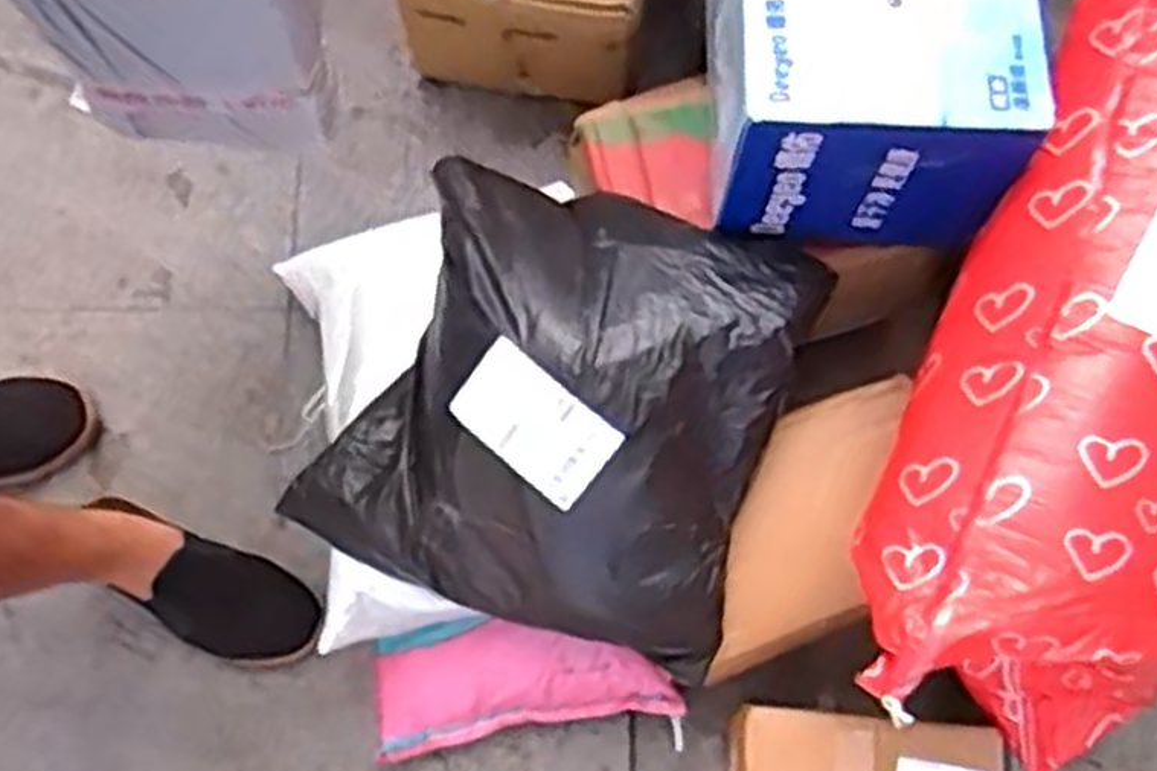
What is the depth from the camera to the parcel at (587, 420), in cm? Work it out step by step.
Edge pixels: (282, 491), (721, 638)
True size across the line of sight ≈ 38.3 cm
Apparent size = √((721 - 282)² + (638 - 491)²) = 463 px
Focal length ≈ 1190 px
Depth = focal length · true size / apparent size = 1190 · 38.3 / 463 = 98.4 cm
